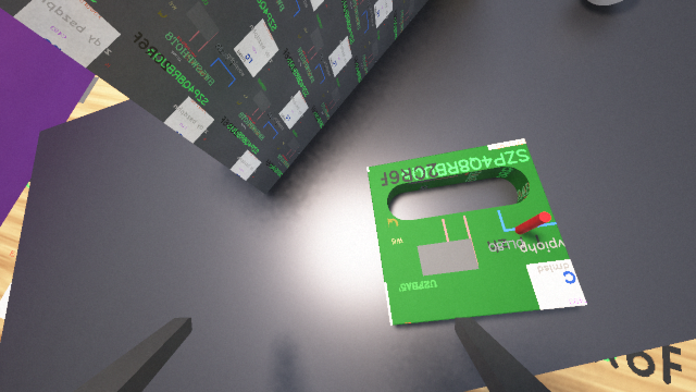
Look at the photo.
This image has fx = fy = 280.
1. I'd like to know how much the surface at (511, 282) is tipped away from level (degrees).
0 deg.
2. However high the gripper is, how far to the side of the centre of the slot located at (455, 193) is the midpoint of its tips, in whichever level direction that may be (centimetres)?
10.1 centimetres.
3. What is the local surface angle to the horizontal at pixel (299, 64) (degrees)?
90 deg.
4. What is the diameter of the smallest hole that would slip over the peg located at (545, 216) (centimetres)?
0.5 centimetres.
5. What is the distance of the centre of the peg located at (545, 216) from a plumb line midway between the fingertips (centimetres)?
11.4 centimetres.
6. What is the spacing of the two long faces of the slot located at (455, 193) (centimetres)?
2.6 centimetres.
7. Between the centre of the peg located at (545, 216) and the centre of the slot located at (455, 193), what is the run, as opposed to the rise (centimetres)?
4.2 centimetres.
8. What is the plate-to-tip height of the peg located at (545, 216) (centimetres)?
3.2 centimetres.
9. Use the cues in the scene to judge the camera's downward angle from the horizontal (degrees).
69 deg.
